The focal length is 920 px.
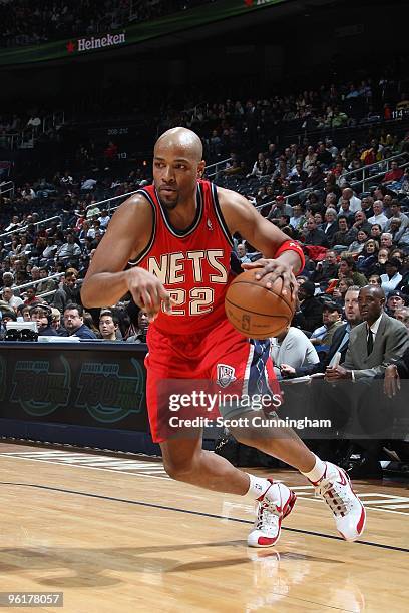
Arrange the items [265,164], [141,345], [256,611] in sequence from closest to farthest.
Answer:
[256,611]
[141,345]
[265,164]

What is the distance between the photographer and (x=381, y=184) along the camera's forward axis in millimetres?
14961

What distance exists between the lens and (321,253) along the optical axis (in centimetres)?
1284

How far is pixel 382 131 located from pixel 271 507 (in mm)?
15098

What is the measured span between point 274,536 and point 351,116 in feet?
56.1

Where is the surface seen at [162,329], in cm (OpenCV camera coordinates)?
(-20, 11, 437)

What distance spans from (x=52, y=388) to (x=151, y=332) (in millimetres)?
5888

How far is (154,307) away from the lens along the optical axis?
3174mm

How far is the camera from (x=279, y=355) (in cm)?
813

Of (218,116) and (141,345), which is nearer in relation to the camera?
(141,345)

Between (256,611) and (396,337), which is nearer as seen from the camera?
(256,611)

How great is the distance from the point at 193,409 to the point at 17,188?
78.9 ft

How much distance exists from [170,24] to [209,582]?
75.9 feet

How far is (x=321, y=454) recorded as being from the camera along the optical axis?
757 centimetres

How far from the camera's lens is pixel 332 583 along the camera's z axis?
369 cm

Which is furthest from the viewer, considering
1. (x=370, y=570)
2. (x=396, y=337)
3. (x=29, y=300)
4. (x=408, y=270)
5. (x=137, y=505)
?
(x=29, y=300)

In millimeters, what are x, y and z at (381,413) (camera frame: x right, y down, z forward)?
(1392, 840, 7199)

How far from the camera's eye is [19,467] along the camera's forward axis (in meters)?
8.32

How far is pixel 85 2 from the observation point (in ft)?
93.6

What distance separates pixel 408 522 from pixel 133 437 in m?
4.22

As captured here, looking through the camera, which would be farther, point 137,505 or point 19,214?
point 19,214

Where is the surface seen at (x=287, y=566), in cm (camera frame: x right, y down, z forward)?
(36, 114, 402)

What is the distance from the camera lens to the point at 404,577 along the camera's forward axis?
150 inches
